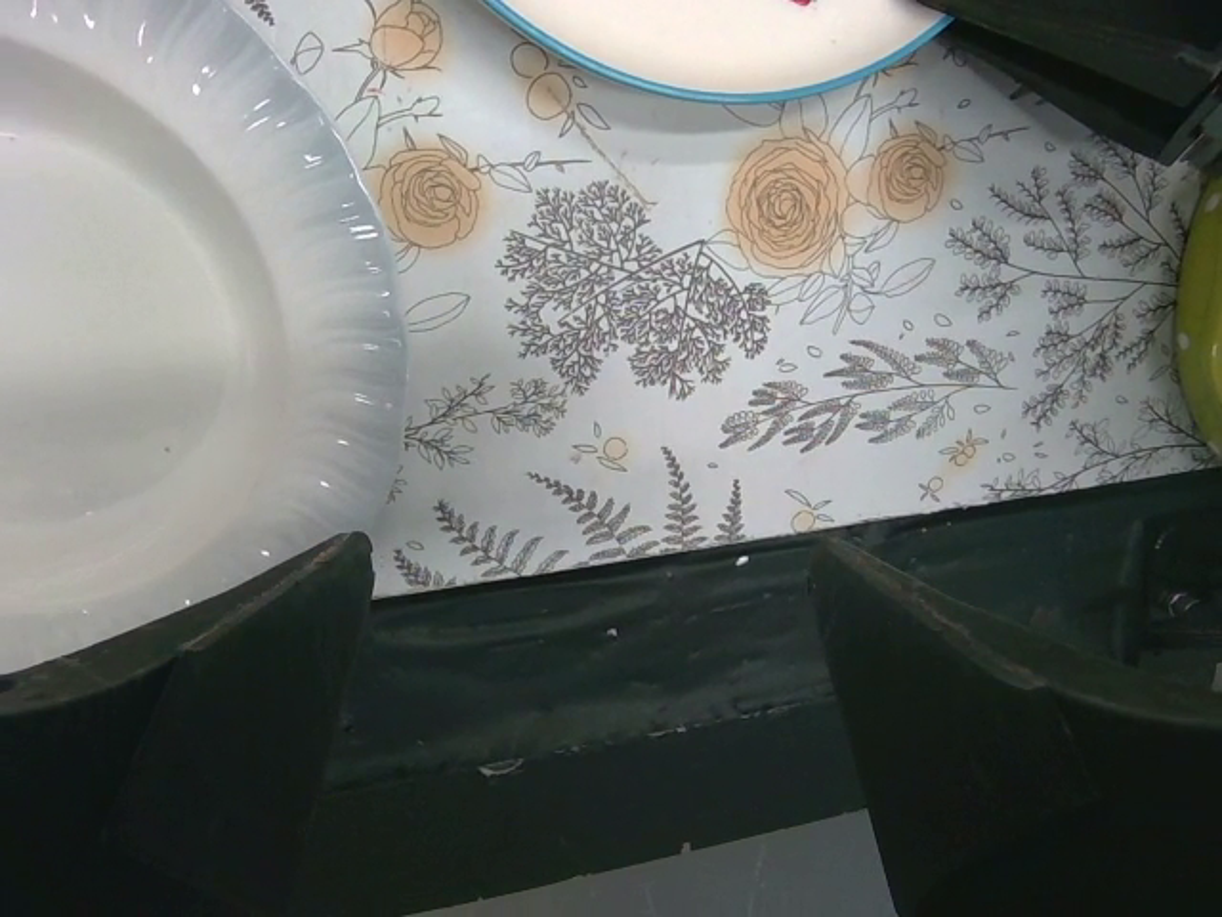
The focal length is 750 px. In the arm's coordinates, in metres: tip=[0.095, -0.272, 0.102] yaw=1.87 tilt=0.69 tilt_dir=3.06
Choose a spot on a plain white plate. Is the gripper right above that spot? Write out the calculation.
Plain white plate: pixel (153, 325)
Going straight down, the gripper lands at: (513, 460)
Offset right in the picture ≈ -0.091 m
Offset up in the picture ≈ 0.043 m
Picture right, in the arm's axes = (cos(yaw), sin(yaw)) = (cos(1.87), sin(1.87)) = (-0.295, 0.956)
Picture up, in the arm's axes = (-sin(yaw), cos(yaw)) = (-0.956, -0.295)
Move = offset right × picture right + offset up × picture up = -0.091 × (-0.295, 0.956) + 0.043 × (-0.956, -0.295) = (-0.014, -0.100) m
Goal = tip + move = (0.095, -0.272) + (-0.014, -0.100) = (0.081, -0.372) m
Length of the move = √((-0.014)² + (-0.100)²) = 0.101 m
Lined up (within 0.02 m)? 0.101 ≥ 0.02, so no
